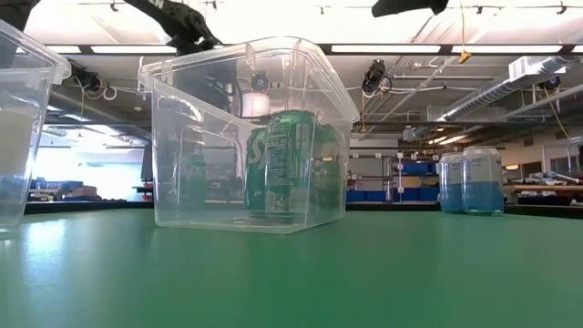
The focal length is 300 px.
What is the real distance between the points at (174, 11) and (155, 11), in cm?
3.5
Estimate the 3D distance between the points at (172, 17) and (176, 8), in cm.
2.3
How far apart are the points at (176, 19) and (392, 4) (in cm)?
42.7
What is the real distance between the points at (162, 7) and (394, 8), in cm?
45.1
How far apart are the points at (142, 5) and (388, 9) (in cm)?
46.6
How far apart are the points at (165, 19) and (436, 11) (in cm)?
49.4
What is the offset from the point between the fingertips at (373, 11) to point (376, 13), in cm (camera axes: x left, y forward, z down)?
-0.2, -0.5, 0.5
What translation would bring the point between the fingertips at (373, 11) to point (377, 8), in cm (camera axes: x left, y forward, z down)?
-0.3, -0.7, 0.0
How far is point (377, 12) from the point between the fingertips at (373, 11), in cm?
0.8
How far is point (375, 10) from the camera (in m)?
0.376
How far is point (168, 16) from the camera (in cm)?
58.6
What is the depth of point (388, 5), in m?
0.366
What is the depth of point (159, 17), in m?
0.594
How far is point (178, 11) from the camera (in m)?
0.594
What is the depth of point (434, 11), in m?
0.417
